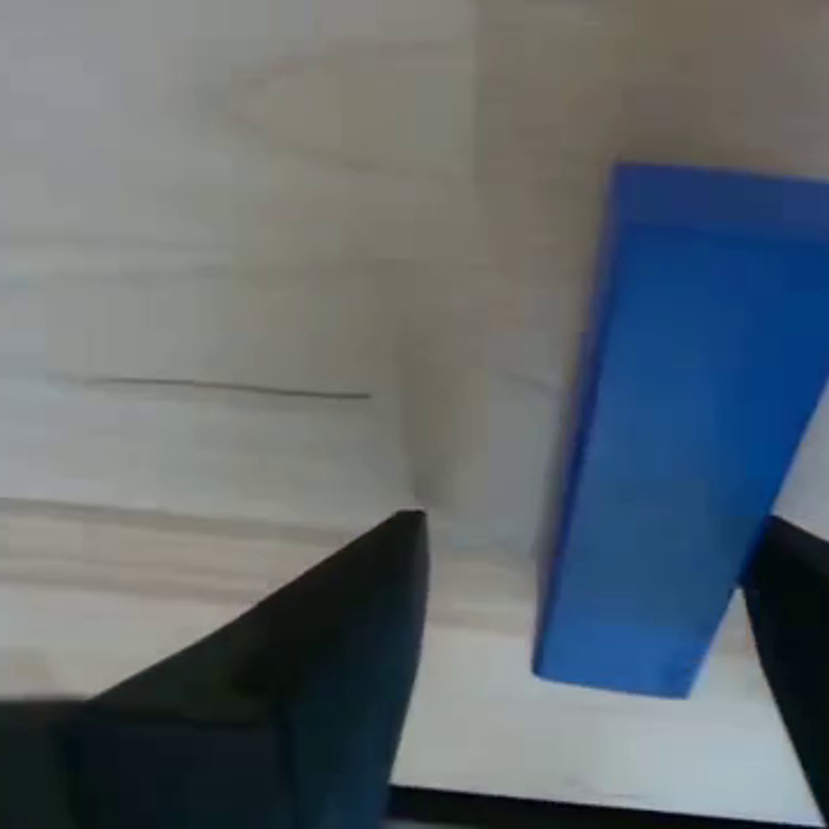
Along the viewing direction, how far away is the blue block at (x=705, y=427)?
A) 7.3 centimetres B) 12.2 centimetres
A) 7.3 centimetres
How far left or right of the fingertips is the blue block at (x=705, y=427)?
right: 0.8 centimetres
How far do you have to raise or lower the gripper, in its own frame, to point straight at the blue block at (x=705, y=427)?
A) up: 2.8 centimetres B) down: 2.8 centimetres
A) up: 2.8 centimetres
